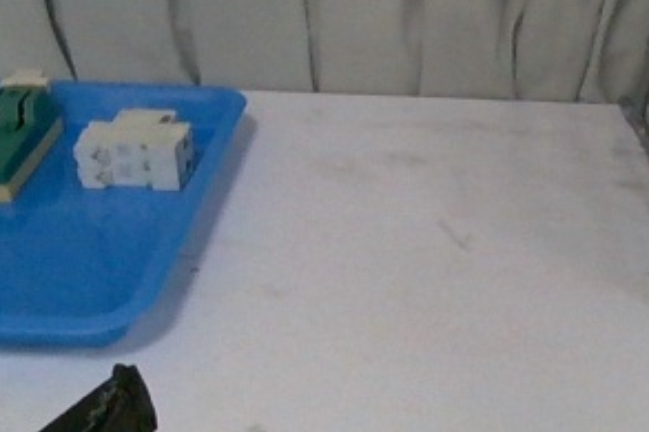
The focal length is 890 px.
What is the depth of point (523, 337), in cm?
52.2
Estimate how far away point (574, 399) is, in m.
0.478
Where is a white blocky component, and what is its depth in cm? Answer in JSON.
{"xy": [142, 149], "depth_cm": 65.1}
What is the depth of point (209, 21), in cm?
75.4
